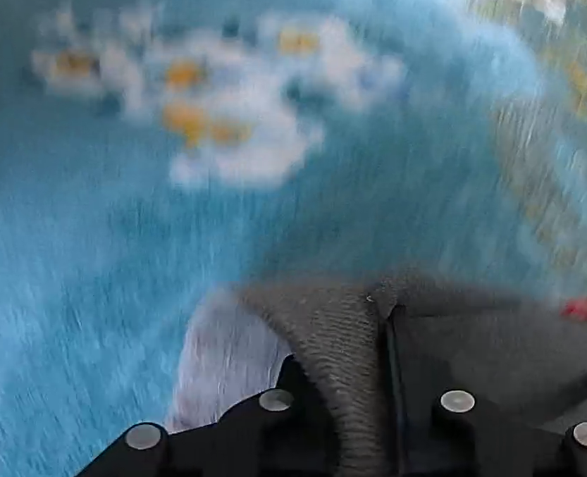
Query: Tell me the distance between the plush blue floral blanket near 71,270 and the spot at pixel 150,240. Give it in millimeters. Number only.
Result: 35
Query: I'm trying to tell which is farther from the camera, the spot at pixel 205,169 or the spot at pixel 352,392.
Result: spot at pixel 205,169
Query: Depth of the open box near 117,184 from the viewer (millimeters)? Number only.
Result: not in the image
